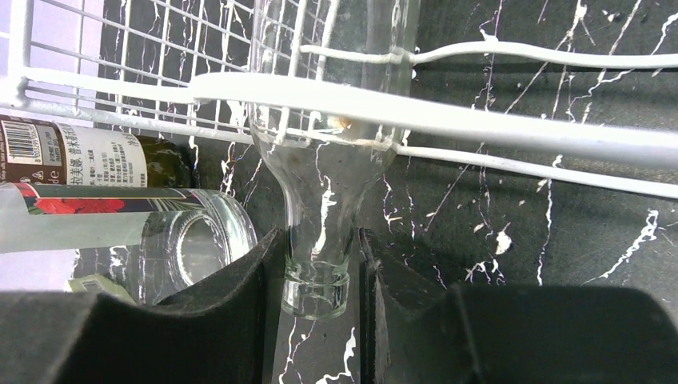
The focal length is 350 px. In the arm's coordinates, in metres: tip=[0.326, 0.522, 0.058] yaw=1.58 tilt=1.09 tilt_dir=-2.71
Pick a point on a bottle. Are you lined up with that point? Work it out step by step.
Bottle: at (53, 154)
Going straight down, the gripper lands at: (365, 233)
Gap right in the picture ≈ -0.149 m
Gap up in the picture ≈ 0.044 m
Picture right, in the arm's axes = (cos(yaw), sin(yaw)) = (cos(1.58), sin(1.58)) = (-0.009, 1.000)
Picture up, in the arm's axes = (-sin(yaw), cos(yaw)) = (-1.000, -0.009)
Move = gap right × picture right + gap up × picture up = -0.149 × (-0.009, 1.000) + 0.044 × (-1.000, -0.009) = (-0.043, -0.149) m
New position = tip + move = (0.326, 0.522) + (-0.043, -0.149) = (0.283, 0.373) m
Length of the move = √((-0.043)² + (-0.149)²) = 0.155 m
Lined up (within 0.02 m)? 0.155 ≥ 0.02, so no
